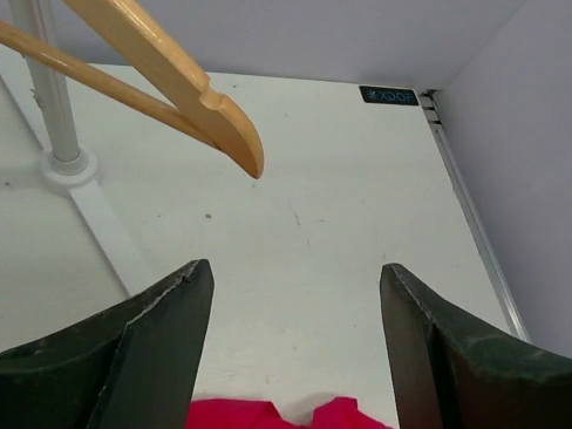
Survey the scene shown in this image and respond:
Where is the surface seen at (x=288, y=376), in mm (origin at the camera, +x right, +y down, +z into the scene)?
(4, 175, 495)

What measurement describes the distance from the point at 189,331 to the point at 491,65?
0.729 metres

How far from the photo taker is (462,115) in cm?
76.9

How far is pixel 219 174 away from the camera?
578mm

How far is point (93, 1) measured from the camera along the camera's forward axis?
0.178 meters

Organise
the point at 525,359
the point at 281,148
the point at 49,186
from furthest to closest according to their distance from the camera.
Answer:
the point at 281,148 > the point at 49,186 > the point at 525,359

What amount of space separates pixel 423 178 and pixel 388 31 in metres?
0.221

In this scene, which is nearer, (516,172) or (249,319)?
(249,319)

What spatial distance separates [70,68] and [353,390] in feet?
1.424

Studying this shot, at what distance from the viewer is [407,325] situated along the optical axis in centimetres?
10.4

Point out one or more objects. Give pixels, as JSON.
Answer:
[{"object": "hanger", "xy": [156, 68]}]

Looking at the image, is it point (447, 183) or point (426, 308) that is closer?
point (426, 308)

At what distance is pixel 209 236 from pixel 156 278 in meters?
0.077

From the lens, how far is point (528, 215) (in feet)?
2.173

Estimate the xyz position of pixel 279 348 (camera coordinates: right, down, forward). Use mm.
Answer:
(-7, 148, 506)

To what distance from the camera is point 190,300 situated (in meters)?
0.128

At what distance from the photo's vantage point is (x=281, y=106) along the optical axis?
65.9 centimetres

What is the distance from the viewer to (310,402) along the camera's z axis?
49.0 cm
